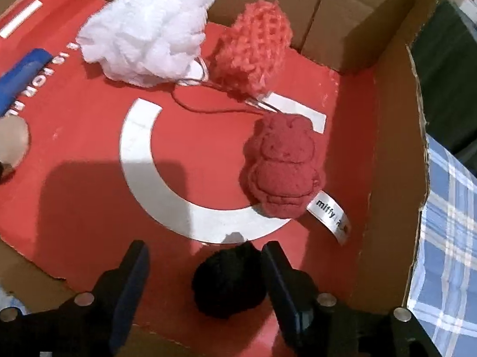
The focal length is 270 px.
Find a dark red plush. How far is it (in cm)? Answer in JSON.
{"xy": [283, 177], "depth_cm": 13.9}
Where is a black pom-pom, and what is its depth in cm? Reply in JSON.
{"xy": [228, 285], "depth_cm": 11.7}
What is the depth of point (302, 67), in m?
0.21
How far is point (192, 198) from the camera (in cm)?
16.1
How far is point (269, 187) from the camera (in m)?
0.14
